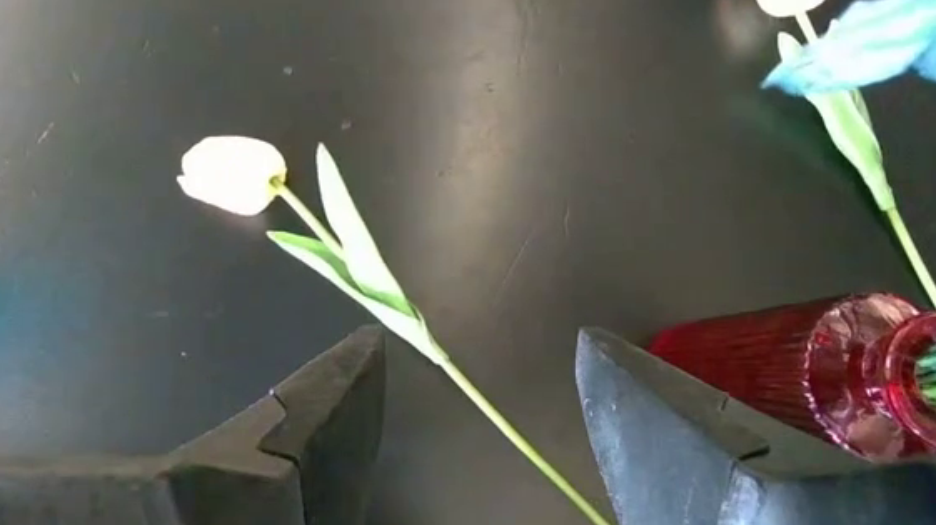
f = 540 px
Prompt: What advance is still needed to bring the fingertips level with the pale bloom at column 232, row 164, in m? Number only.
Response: 0.160

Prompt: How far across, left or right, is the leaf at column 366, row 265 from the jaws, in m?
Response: left by 0.045

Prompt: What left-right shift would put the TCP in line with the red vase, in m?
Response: right by 0.101

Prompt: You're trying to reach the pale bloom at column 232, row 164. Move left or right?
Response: left

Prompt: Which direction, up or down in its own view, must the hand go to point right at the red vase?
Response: down

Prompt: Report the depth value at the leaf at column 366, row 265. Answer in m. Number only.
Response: 0.254

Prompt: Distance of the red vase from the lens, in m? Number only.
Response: 0.159

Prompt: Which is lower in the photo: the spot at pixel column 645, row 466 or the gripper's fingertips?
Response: the spot at pixel column 645, row 466

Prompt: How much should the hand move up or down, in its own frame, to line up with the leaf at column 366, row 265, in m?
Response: down by 0.033

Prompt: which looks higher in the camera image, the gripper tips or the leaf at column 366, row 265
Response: the leaf at column 366, row 265

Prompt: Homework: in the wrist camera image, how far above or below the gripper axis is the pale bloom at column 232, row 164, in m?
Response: up by 0.011

